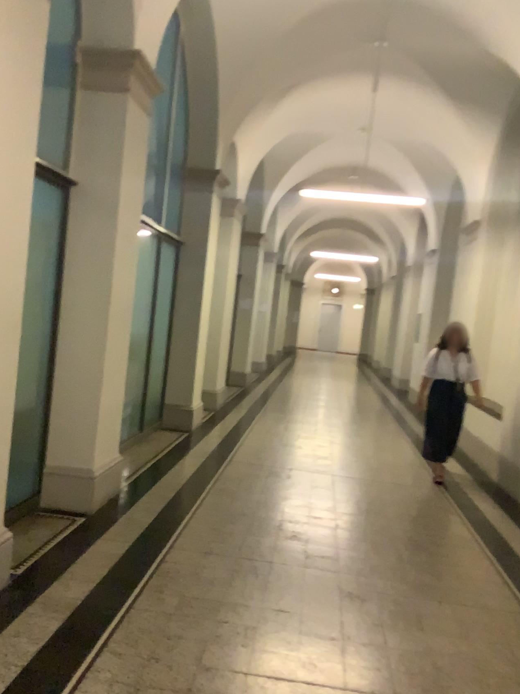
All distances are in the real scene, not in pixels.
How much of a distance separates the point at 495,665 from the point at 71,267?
3.35 meters

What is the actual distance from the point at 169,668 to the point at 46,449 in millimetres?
2217

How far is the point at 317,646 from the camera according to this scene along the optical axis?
9.43ft

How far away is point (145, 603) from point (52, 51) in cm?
340

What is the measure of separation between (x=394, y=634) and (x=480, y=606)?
0.67m

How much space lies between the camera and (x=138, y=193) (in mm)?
4756

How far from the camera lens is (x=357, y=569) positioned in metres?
3.80

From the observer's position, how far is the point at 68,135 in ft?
14.1

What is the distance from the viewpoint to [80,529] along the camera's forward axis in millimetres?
4012

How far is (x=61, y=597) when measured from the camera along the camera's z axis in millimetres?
3092

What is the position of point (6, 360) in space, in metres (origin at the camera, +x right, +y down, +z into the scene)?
(-1.16, 0.06, 2.98)

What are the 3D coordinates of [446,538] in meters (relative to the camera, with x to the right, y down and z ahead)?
(1.29, 1.32, 4.48)

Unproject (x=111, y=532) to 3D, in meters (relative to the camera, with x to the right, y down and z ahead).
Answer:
(-0.91, 1.13, 3.96)

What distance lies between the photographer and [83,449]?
174 inches

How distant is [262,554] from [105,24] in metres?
3.52

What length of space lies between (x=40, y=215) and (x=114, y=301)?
2.41 ft

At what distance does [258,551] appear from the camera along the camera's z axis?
13.0 ft

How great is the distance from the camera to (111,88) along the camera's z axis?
4.33 meters
